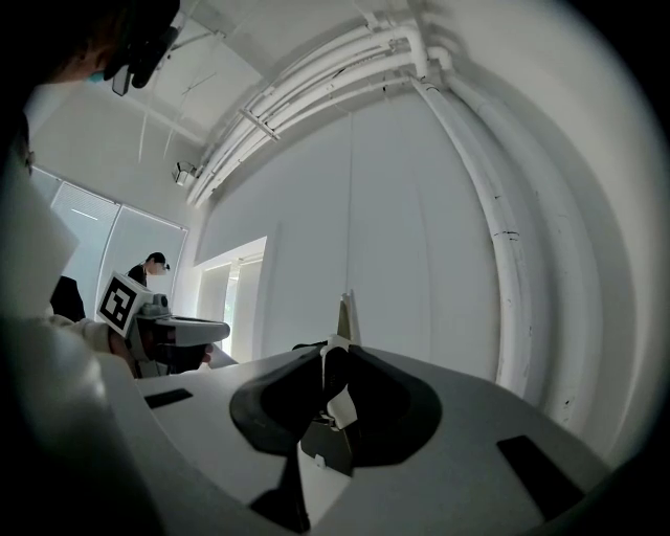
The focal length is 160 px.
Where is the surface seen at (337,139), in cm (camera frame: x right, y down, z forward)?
(-0.7, -86.7, 89.8)

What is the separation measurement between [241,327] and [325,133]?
5.609 ft

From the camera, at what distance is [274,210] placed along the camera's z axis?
1.03m

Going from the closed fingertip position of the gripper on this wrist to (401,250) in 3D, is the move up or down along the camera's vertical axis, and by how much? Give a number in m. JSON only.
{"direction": "up", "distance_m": 0.113}

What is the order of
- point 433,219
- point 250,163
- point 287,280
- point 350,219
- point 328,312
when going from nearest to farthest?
point 433,219 → point 328,312 → point 350,219 → point 287,280 → point 250,163

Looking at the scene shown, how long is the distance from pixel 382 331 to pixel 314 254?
1.453 feet

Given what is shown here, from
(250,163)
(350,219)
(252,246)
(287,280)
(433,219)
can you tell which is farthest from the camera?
(250,163)

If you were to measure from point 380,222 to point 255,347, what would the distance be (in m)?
0.89

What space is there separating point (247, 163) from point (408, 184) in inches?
95.44

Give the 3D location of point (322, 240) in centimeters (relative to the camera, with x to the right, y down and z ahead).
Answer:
(-7.3, -12.8, 72.6)

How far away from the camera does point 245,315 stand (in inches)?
45.72

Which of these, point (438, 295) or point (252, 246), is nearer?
point (438, 295)

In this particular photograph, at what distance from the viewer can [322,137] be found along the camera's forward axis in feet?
3.29

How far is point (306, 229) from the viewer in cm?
80.4

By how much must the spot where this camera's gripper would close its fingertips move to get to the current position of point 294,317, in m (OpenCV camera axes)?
(-0.196, 0.178, 0.593)

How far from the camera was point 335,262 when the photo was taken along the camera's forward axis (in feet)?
2.17

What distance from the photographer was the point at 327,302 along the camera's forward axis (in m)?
0.63

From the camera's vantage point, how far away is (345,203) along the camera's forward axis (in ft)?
2.33

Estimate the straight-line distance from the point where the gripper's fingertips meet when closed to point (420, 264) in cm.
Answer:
47.4

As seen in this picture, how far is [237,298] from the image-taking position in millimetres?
1310

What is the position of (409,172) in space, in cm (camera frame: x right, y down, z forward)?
(30.2, -40.6, 57.8)

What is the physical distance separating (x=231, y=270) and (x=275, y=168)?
112.7 centimetres

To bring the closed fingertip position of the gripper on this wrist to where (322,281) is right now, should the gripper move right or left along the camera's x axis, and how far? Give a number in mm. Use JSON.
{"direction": "left", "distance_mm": 60}

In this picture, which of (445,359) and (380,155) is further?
(380,155)

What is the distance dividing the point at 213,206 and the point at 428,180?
3431 millimetres

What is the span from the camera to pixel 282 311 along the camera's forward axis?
75.0cm
